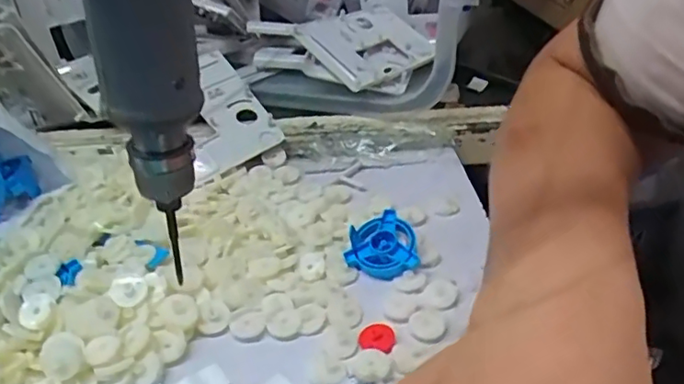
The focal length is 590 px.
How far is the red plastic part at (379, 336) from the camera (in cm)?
37.7
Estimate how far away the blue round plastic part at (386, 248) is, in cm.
43.5
